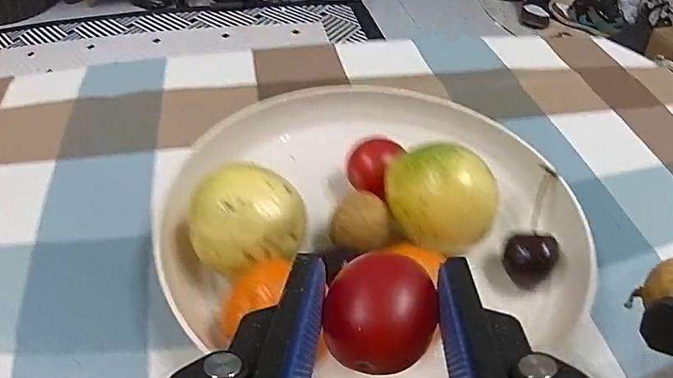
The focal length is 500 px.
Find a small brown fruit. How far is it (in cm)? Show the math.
Position in the image: (359, 222)
Edges: (333, 214), (392, 228)
Size in pixels = sqrt((392 - 333)**2 + (228 - 214)**2) = 61 px
Actual size ~ 3.1 cm
Distance from the camera = focal length * actual size / size in pixels = 500 * 3.1 / 61 = 25.4 cm
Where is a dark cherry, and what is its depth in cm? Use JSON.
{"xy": [532, 255], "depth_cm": 25.3}
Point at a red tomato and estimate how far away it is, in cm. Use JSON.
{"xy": [382, 304], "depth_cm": 12.8}
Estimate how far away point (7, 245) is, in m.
0.239
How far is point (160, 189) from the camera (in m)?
0.297
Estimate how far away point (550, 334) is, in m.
0.228
